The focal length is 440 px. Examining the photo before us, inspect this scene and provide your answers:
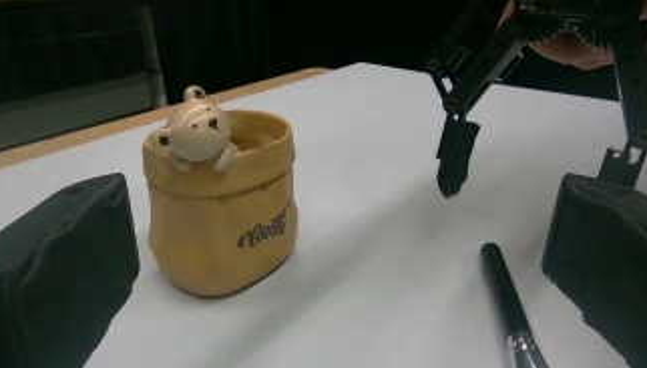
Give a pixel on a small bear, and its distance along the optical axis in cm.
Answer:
(189,133), 18.0 cm

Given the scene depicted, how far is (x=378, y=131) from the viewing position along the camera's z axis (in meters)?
0.454

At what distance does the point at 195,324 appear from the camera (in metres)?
0.212

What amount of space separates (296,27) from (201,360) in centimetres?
145.3

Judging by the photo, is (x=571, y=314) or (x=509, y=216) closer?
(x=571, y=314)

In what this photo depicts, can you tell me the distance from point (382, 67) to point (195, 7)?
1973 millimetres

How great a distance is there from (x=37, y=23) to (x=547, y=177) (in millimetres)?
1872

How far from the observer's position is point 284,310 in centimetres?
22.1

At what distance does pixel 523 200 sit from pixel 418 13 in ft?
3.236

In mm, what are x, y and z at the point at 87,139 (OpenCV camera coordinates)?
(-266, -50, 483)

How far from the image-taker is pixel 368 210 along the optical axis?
1.028 ft

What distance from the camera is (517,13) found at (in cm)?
20.9

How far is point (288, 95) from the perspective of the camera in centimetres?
57.4

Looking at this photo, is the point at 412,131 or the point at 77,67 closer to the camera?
the point at 412,131

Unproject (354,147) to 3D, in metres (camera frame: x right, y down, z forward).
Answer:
(0.029, -0.034, 0.415)

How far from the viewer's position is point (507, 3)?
0.218 meters

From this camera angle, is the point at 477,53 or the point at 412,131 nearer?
the point at 477,53

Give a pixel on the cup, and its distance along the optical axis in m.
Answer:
[220,228], 0.209 m

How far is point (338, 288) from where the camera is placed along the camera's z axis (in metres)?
0.238
